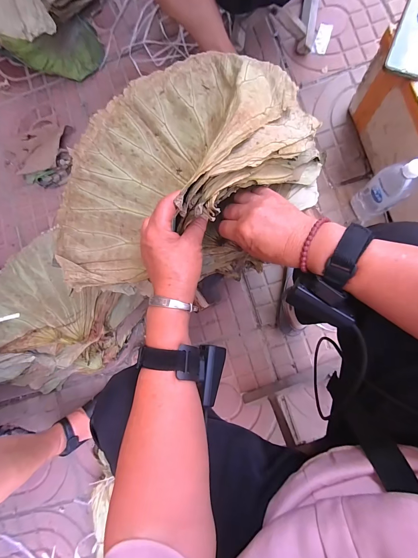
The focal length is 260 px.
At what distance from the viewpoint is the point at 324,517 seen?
20.1cm

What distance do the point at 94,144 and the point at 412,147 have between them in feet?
2.083

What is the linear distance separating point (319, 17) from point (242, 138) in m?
0.839

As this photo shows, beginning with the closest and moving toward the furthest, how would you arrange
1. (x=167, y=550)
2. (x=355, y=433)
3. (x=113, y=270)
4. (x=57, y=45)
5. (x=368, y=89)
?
1. (x=167, y=550)
2. (x=355, y=433)
3. (x=113, y=270)
4. (x=368, y=89)
5. (x=57, y=45)

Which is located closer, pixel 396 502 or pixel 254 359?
pixel 396 502

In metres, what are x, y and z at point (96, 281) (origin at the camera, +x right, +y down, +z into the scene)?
(-0.161, 0.003, 0.376)

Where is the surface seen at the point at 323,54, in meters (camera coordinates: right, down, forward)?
(0.336, -0.658, 0.773)

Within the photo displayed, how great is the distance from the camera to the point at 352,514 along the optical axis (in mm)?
194

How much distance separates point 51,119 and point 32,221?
339mm

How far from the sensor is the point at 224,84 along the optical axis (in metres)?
0.380

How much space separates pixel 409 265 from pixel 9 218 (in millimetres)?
1050

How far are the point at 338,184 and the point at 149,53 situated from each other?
710mm

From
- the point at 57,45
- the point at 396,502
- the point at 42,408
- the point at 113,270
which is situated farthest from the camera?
the point at 57,45

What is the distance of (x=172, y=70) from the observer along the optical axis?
0.419 m

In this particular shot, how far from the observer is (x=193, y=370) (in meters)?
0.277

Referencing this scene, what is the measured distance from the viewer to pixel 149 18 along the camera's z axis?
0.838 m

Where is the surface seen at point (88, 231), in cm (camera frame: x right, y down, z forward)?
(-18.5, -7.4, 40.4)

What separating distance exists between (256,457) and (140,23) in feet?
3.888

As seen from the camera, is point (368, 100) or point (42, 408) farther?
point (42, 408)

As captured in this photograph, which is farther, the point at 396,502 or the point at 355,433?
the point at 355,433

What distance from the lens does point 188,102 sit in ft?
1.294

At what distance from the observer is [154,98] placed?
1.341ft

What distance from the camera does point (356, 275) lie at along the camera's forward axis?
0.258 meters
